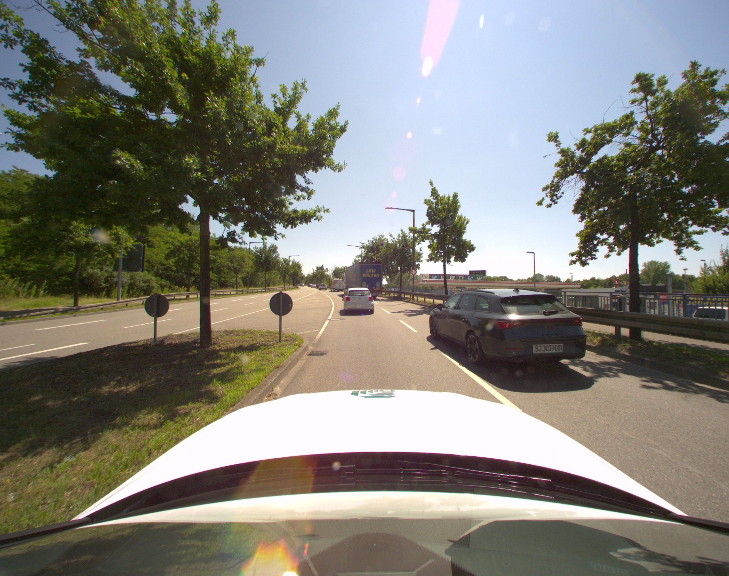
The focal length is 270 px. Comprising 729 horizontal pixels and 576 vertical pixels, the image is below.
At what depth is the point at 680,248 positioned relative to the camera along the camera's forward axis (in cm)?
732

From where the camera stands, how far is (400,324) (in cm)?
1105

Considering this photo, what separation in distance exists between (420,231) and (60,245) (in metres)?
20.5

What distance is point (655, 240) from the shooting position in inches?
313

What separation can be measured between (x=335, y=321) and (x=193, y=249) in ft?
80.9

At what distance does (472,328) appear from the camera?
5329mm

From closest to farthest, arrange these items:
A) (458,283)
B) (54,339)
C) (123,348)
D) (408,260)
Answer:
1. (123,348)
2. (54,339)
3. (408,260)
4. (458,283)

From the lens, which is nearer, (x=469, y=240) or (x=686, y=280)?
(x=469, y=240)

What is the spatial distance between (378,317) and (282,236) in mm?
7421

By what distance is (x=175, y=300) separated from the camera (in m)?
26.7

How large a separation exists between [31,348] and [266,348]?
6900 mm

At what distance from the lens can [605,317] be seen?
21.1ft

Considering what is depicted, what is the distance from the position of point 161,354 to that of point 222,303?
22150 mm

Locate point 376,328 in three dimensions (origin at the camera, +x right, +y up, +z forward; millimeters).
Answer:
(261, -1527, 9942)

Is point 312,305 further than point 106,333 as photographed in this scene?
Yes

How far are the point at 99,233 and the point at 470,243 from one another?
24032 millimetres

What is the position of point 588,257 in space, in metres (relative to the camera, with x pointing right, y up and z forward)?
(6.51, 0.84, 8.12)

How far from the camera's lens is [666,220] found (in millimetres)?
7255

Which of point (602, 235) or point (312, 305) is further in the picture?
point (312, 305)

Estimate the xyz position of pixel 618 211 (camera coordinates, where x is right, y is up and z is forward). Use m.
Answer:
(5.77, 1.73, 6.34)

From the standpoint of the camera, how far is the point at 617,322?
20.1 ft

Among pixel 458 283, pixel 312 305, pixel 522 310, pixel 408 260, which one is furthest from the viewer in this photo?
pixel 458 283

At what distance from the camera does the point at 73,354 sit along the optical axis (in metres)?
5.92
